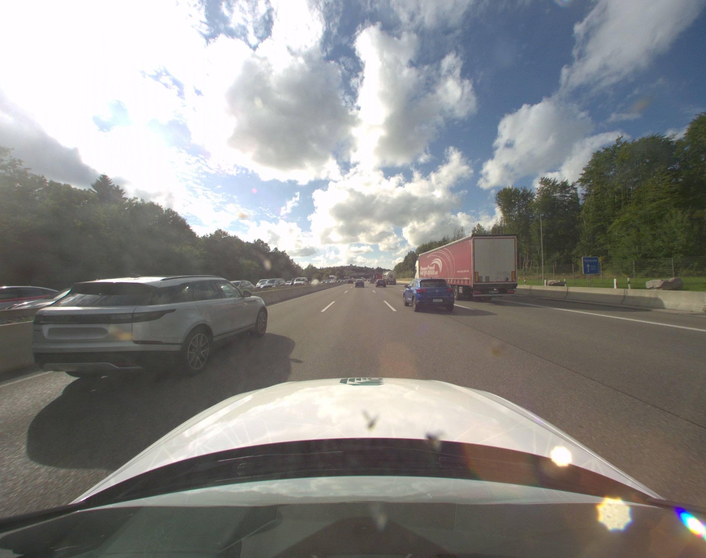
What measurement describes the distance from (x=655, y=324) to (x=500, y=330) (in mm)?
5012

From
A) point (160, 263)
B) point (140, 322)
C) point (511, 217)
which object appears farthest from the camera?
point (511, 217)

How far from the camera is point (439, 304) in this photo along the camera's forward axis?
10276 millimetres

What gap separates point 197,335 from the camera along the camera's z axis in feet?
14.4

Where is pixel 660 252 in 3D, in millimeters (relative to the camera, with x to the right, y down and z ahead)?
(37269, -3050, 32485)

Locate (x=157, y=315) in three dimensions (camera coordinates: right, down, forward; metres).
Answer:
(-2.67, 0.50, 3.52)

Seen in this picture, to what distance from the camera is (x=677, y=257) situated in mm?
31115

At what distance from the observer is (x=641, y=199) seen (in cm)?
4174

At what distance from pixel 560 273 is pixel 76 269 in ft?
253

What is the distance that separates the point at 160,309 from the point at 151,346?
0.51 metres

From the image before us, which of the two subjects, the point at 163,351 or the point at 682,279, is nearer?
the point at 163,351

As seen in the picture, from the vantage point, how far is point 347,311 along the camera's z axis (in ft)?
40.8

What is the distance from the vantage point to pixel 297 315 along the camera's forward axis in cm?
1121

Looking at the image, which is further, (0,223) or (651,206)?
(651,206)

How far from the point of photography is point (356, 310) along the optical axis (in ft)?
42.3

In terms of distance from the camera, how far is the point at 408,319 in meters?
9.70

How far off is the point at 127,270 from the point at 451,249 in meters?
45.8

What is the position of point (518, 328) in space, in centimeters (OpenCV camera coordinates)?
(465, 146, 766)

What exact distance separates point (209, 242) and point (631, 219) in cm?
8287

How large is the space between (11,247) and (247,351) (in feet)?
135

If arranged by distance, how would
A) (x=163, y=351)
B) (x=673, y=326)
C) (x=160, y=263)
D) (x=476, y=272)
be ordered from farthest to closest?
1. (x=160, y=263)
2. (x=476, y=272)
3. (x=673, y=326)
4. (x=163, y=351)

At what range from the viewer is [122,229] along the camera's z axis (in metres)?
42.4
